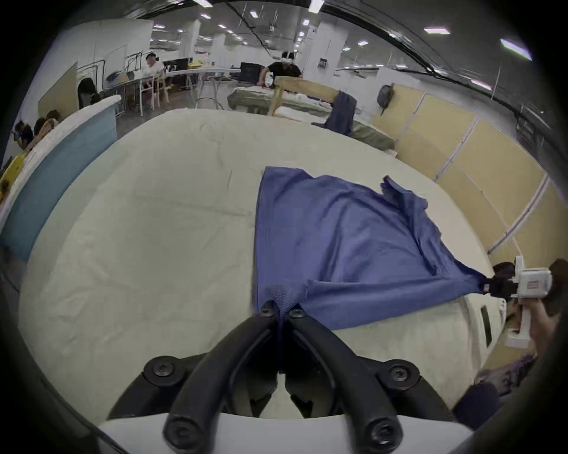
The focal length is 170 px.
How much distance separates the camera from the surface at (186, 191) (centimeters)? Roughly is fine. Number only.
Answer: 28
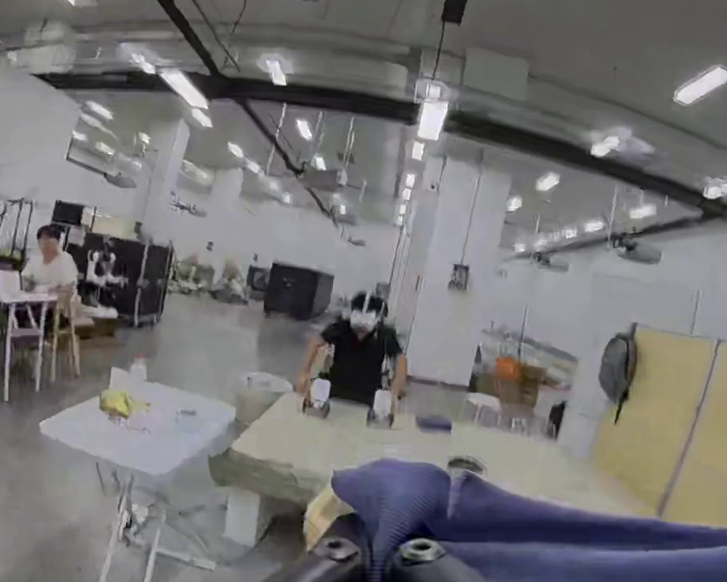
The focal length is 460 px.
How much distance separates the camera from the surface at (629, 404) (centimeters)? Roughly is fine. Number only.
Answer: 267
